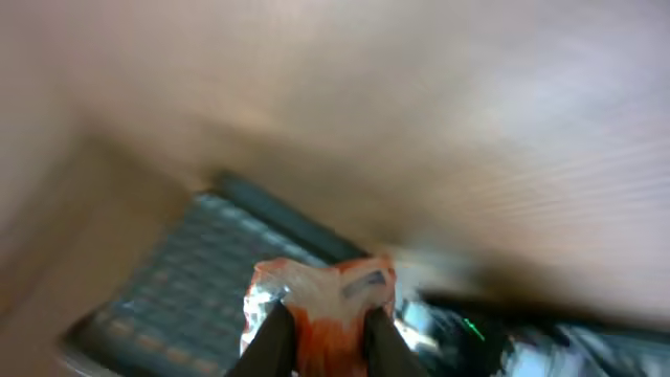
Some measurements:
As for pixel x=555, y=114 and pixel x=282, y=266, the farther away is pixel x=555, y=114.
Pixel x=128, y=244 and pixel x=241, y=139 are 62 cm apart.
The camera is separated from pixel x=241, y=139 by 37 cm.
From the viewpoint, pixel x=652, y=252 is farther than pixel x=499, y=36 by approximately 7 cm.
